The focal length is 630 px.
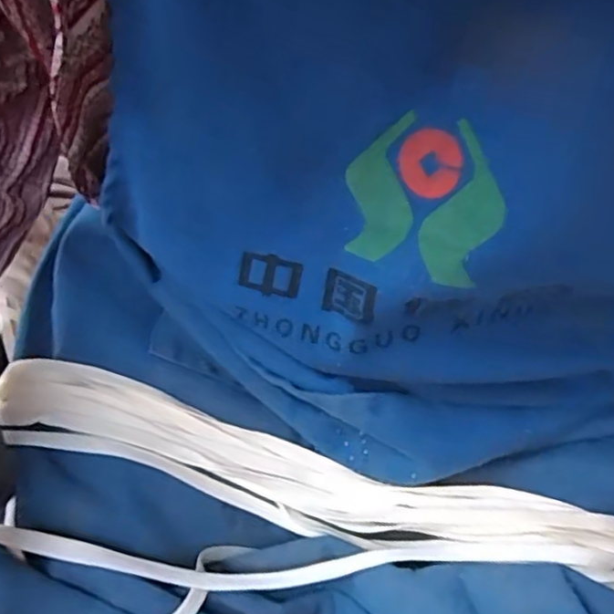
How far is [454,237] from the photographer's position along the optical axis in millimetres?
231

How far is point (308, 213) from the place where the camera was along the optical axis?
0.861 feet

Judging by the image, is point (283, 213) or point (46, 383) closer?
point (283, 213)

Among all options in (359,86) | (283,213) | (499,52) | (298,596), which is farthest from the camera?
(298,596)

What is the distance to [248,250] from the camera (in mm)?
282

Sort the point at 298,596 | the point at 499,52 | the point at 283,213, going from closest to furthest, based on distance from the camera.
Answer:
the point at 499,52 < the point at 283,213 < the point at 298,596

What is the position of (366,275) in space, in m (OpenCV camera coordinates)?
(0.024, -0.013, 0.257)

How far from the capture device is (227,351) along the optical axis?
330 millimetres

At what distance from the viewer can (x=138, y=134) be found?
0.262m

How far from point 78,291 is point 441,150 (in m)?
0.222

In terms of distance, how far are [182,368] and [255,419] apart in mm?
48

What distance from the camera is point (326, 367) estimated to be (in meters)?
0.284

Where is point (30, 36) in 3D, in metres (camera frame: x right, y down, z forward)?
(-0.117, -0.115, 0.270)

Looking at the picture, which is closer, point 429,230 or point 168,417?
point 429,230

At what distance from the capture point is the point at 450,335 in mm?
281

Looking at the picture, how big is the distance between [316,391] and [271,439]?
0.186 feet

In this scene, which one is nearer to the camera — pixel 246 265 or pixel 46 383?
pixel 246 265

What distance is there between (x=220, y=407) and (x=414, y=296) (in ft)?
0.462

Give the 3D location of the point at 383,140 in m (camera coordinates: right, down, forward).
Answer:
(0.029, -0.063, 0.237)

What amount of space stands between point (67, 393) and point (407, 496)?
17.8 centimetres

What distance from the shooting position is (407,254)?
0.800 feet

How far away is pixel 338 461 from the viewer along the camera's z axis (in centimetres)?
32.8
